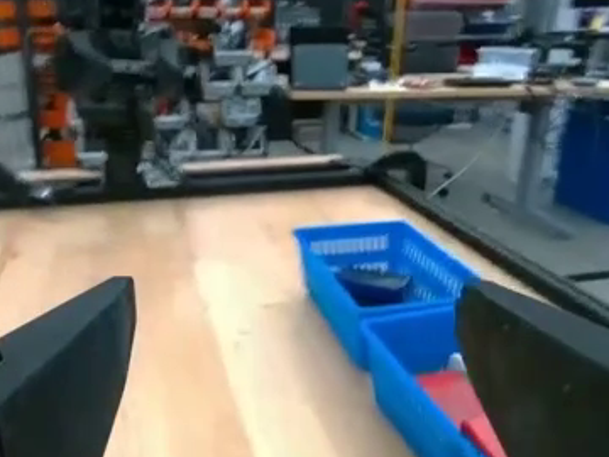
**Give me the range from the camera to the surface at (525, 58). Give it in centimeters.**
279.6

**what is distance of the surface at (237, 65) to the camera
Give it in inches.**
87.7

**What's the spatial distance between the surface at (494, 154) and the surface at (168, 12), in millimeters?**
2864

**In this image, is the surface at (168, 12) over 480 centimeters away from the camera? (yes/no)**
No

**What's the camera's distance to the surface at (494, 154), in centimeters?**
420.1

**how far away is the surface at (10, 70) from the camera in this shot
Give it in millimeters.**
2373

